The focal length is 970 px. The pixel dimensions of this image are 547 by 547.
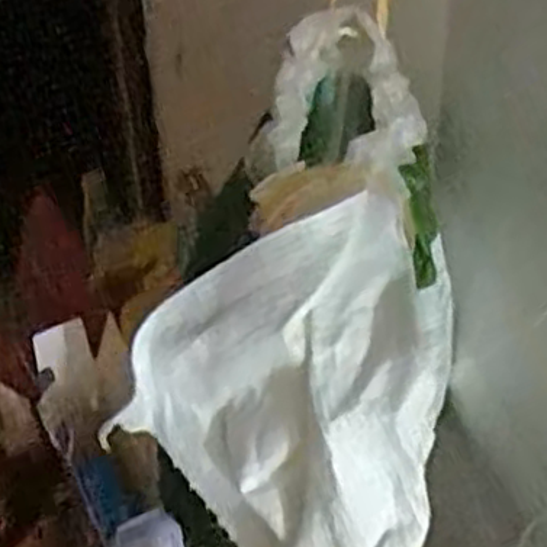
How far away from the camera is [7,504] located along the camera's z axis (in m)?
0.590

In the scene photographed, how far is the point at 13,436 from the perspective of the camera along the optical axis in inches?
24.45

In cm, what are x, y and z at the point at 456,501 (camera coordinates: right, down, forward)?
(9.5, 11.9, 51.9)

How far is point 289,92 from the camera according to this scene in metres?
0.380

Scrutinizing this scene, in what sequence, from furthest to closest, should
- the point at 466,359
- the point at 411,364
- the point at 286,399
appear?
the point at 466,359
the point at 286,399
the point at 411,364

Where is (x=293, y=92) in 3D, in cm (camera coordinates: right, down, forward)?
(0.8, -7.1, 38.0)

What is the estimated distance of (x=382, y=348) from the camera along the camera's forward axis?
1.107ft

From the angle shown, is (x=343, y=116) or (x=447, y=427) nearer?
(x=343, y=116)

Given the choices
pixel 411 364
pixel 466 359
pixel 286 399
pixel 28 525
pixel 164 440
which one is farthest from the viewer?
pixel 28 525

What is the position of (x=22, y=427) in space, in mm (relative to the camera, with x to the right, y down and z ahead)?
(-161, 99, 622)

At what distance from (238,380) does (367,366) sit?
0.065 m

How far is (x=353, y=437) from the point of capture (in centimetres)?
33.2

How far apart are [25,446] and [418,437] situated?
1.171 feet

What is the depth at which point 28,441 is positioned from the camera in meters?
0.621

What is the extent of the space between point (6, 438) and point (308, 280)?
0.348 meters

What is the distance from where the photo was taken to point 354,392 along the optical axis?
0.332 metres

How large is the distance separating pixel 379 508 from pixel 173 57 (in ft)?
1.832

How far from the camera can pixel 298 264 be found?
13.54 inches

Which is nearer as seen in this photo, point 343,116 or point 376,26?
point 376,26

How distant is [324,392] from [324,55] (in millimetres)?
144

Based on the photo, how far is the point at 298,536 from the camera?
14.47 inches

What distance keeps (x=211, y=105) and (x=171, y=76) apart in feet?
0.175

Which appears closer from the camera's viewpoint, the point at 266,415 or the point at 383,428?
the point at 383,428
